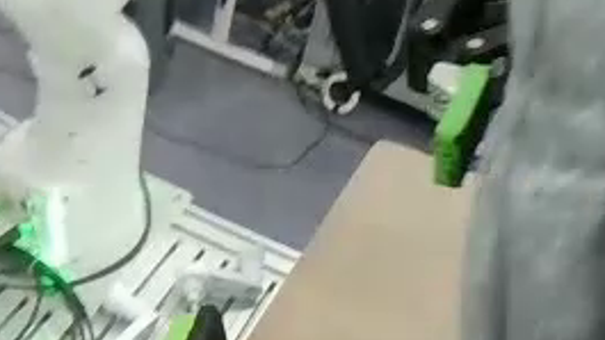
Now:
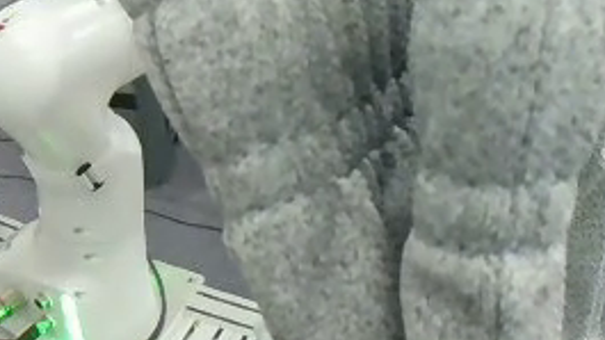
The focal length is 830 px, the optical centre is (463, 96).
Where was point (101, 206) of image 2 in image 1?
[100, 112]
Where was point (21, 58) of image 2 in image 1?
out of view
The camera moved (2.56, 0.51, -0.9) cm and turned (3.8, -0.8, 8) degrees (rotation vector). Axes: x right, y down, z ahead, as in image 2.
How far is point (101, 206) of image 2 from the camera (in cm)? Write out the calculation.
Match in image 1: (100, 112)
Lens distortion: too large to triangulate
Depth by eye ≈ 70.6 cm
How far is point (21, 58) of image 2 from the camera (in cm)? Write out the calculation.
Match in image 1: out of view, so can't triangulate
Depth by eye ≈ 58.7 cm
